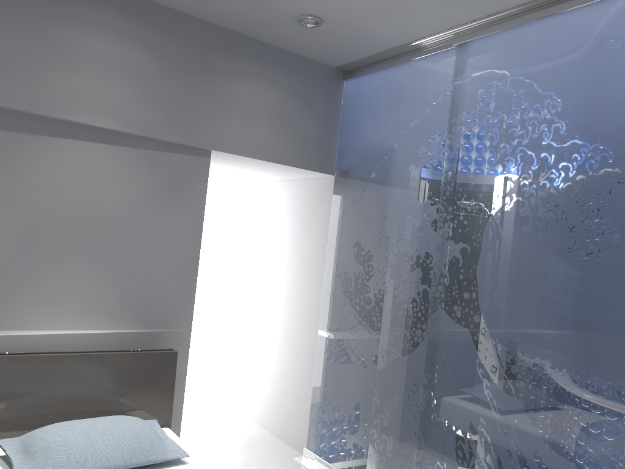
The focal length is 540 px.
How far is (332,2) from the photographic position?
280 cm

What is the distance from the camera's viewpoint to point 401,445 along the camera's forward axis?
10.0 ft

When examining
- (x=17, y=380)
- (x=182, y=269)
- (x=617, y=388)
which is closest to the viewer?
(x=617, y=388)

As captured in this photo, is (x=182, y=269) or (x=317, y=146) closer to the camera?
(x=182, y=269)

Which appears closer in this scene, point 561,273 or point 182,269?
point 561,273

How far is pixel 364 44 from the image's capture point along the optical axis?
131 inches

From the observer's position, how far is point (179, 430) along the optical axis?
327 centimetres

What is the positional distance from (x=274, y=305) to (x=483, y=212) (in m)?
2.10

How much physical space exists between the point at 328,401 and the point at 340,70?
2.30m

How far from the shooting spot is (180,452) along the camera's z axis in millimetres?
2523

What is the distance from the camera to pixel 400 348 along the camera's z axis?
10.3 ft

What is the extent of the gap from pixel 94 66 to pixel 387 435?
2.62m

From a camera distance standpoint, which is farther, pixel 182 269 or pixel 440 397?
pixel 182 269

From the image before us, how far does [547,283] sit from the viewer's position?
95.3 inches

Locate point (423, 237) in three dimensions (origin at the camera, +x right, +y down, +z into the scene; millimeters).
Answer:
(635, 16, 3083)

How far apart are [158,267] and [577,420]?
7.44 feet

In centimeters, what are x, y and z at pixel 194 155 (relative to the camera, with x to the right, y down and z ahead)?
(-71, -47, 325)

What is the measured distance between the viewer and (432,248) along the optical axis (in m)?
3.02

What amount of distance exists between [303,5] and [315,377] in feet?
7.86

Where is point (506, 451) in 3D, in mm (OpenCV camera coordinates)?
(896, 1004, 2503)

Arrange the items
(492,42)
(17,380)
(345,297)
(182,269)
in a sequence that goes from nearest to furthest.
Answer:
(17,380)
(492,42)
(182,269)
(345,297)

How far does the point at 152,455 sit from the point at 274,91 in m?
2.27

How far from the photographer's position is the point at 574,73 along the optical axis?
241 centimetres
